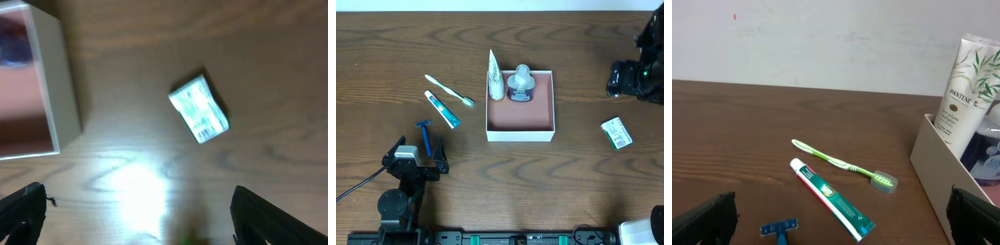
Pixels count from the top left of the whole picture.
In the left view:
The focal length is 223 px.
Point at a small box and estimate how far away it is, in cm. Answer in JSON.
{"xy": [199, 109], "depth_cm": 31.9}
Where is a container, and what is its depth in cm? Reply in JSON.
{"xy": [59, 102], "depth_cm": 30.9}
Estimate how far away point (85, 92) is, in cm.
36.7
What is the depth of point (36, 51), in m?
0.27
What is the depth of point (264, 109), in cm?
33.8
